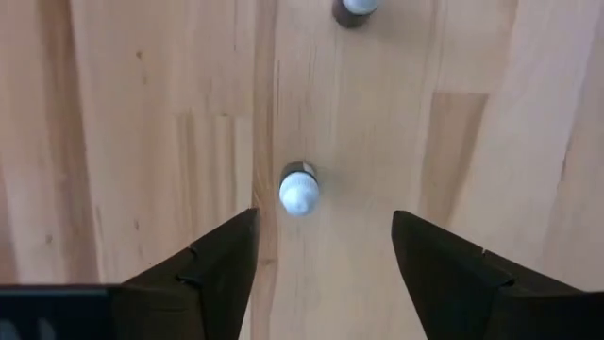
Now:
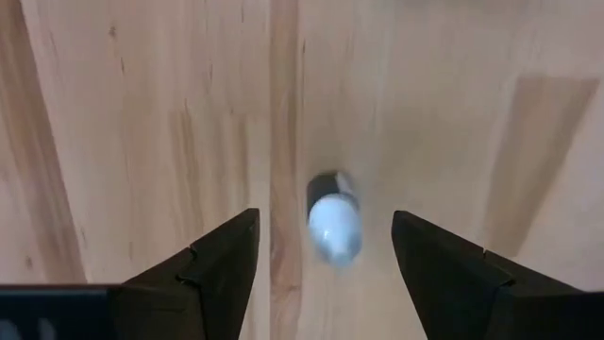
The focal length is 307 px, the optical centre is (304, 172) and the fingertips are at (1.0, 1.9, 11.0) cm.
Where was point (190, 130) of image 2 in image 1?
[191, 131]
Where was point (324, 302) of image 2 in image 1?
[295, 276]
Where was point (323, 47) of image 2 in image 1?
[292, 67]
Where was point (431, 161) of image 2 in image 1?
[375, 157]
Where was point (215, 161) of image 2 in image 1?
[210, 154]
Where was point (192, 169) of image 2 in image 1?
[191, 160]
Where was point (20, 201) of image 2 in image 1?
[49, 186]
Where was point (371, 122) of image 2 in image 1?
[328, 126]
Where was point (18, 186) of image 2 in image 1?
[50, 173]
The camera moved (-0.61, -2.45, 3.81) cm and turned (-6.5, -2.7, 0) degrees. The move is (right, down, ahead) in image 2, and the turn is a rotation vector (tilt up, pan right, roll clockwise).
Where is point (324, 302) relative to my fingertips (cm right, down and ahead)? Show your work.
In image 1: (295, 276)
Lens distortion: small
With the camera's turn undone = (295, 276) rotated by (6.5, 2.7, 0) degrees = (310, 238)
Disparity in y = 238 - 302 = -64 px
Pixels from centre = 238 - 172 = 66 px
Depth = (focal length · move down - pixels from centre · move ahead) / disparity = (307 · (-2.45) - 66 · 3.81) / (-64) = (-752.15 - 251.46) / (-64) = -1003.61 / (-64) = 15.7 cm
Right of the camera = (x - centre x) · depth / focal length = (324 - 304) · 15.7 / 307 = 1.0 cm
Down from the camera = (y - centre y) · depth / focal length = (302 - 172) · 15.7 / 307 = 6.6 cm
From the fingertips = (right, down, depth) - fingertips = (1.0, 6.6, 15.7) - (1.0, 1.9, 11.0) = (0.0, 4.7, 4.7) cm
Would closing now pinch that exact spot? no
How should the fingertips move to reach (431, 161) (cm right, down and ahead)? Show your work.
In image 1: (375, 157)
Lens distortion: small
With the camera's turn undone = (375, 157) rotated by (6.5, 2.7, 0) degrees = (391, 121)
Disparity in x = 391 - 431 = -40 px
Pixels from centre = 391 - 304 = 87 px
Depth = (focal length · move right - pixels from centre · move ahead) / disparity = (307 · (-0.61) - 87 · 3.81) / (-40) = (-187.27 - 331.47) / (-40) = -518.74 / (-40) = 13.0 cm
Right of the camera = (x - centre x) · depth / focal length = (431 - 304) · 13.0 / 307 = 5.4 cm
Down from the camera = (y - centre y) · depth / focal length = (161 - 172) · 13.0 / 307 = -0.5 cm
From the fingertips = (right, down, depth) - fingertips = (5.4, -0.5, 13.0) - (1.0, 1.9, 11.0) = (4.4, -2.4, 2.0) cm
Would closing now pinch that exact spot? no
